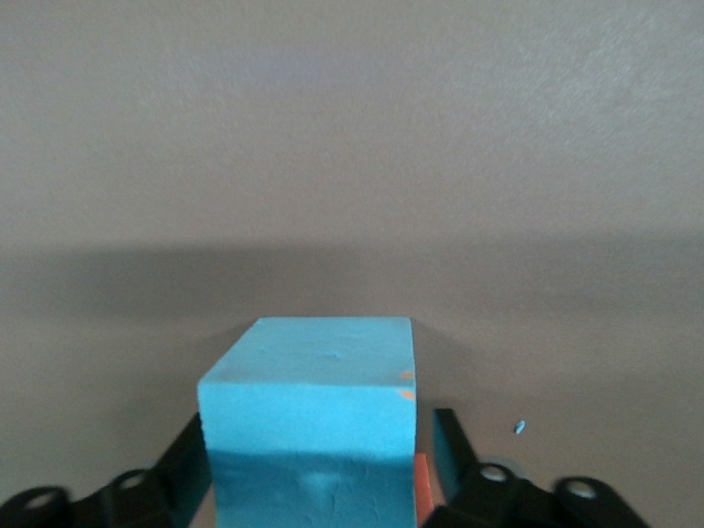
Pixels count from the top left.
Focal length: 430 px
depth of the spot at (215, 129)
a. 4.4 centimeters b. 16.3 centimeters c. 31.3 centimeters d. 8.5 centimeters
b
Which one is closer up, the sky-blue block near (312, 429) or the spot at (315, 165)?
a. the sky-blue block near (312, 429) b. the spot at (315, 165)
a
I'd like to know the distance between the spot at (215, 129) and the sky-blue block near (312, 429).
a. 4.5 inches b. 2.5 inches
a
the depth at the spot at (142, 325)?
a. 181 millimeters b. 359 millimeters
a
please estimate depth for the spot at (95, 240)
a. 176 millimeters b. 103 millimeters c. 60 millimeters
a
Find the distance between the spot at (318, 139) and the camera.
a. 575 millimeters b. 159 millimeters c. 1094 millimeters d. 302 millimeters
b
